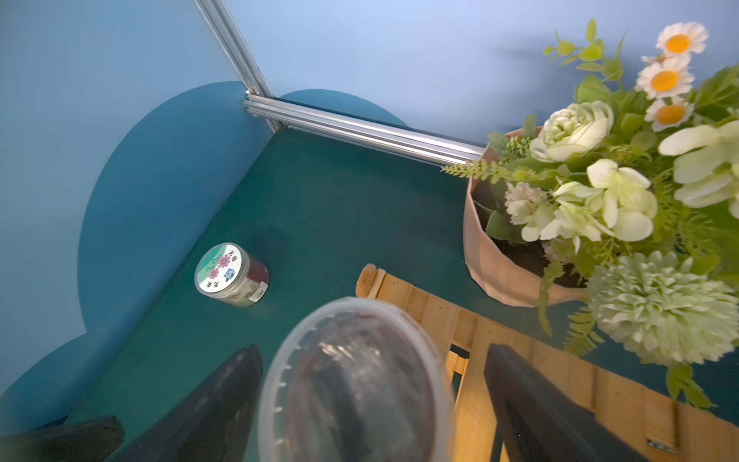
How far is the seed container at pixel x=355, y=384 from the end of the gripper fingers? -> 0.8 centimeters.
